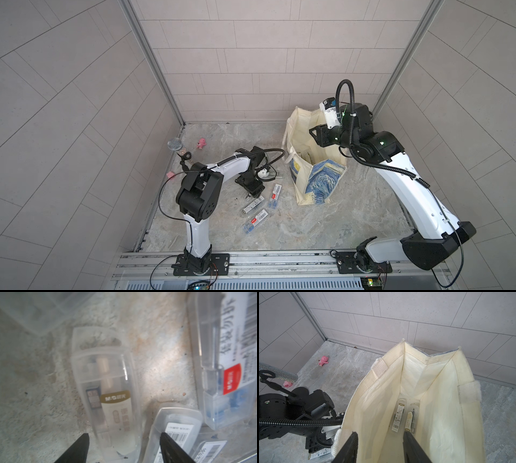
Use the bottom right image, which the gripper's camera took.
Operator: Is the cream canvas bag at pixel [444, 392] further left than the gripper is? Yes or no?
Robot: no
Operator: What's the approach distance from the fingertips to the cream canvas bag at pixel [444, 392]?
Robot: ~150 millimeters
